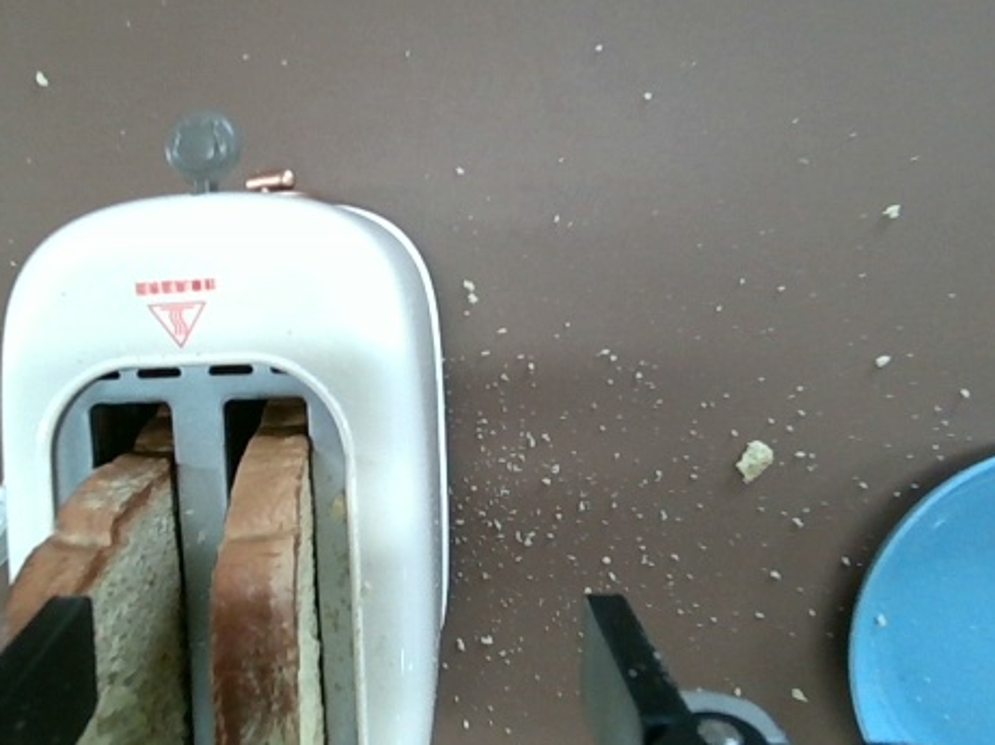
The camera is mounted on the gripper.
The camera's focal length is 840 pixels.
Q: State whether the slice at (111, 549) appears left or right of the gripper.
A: Left
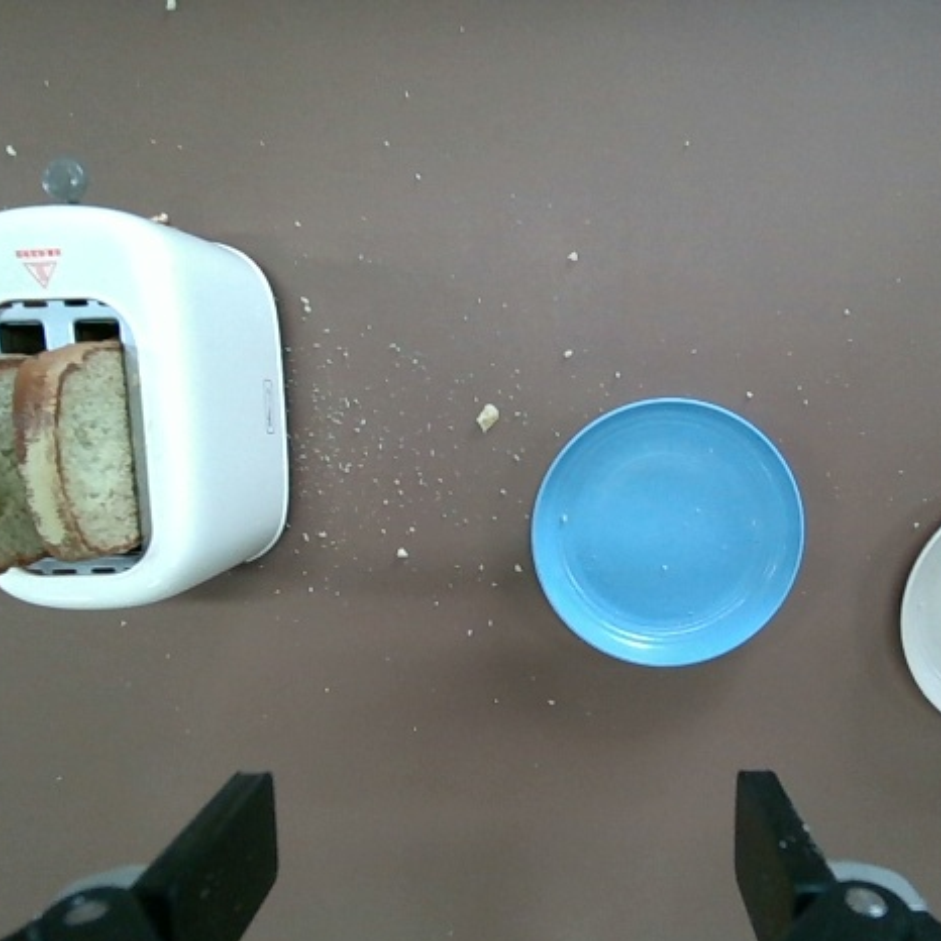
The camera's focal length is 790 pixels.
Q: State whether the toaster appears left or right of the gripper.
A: Left
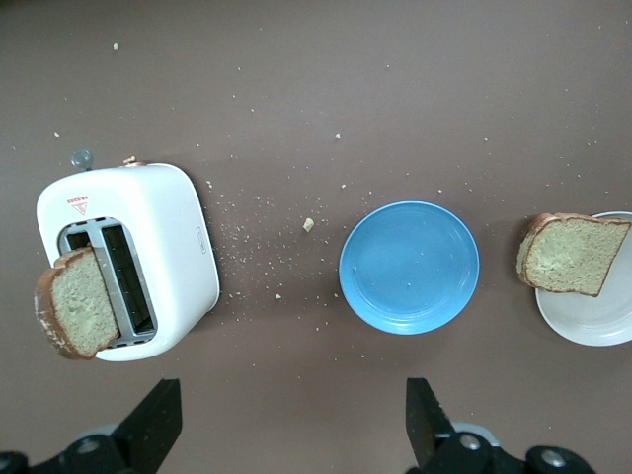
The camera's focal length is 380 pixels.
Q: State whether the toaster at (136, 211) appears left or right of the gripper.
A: Left
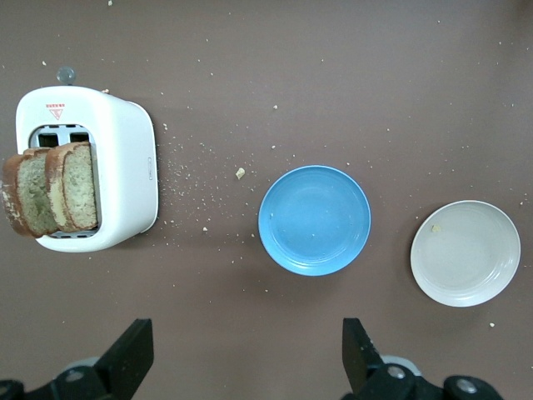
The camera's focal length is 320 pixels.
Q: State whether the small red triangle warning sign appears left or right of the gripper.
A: Left
